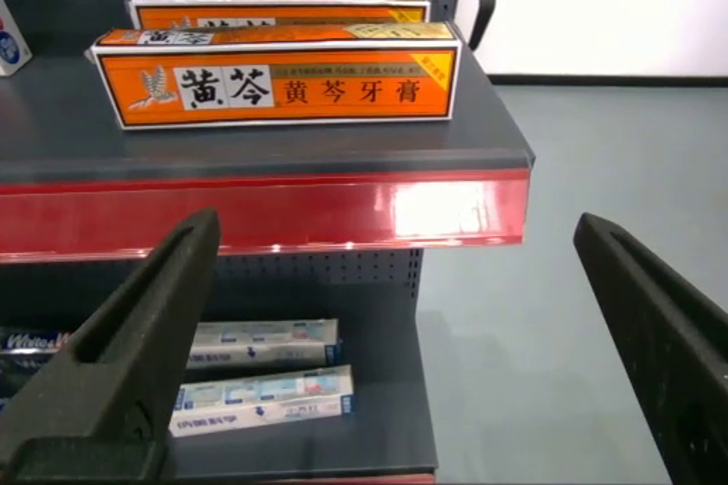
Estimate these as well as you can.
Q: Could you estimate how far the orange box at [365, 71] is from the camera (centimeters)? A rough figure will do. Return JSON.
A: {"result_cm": 26}
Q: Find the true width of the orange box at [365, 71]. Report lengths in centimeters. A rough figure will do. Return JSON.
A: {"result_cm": 5}
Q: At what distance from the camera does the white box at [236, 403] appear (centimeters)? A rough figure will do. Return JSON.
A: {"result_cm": 56}
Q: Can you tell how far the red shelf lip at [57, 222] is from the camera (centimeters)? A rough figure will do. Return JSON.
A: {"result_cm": 25}
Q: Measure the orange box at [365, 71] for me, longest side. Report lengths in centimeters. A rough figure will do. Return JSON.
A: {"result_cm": 20}
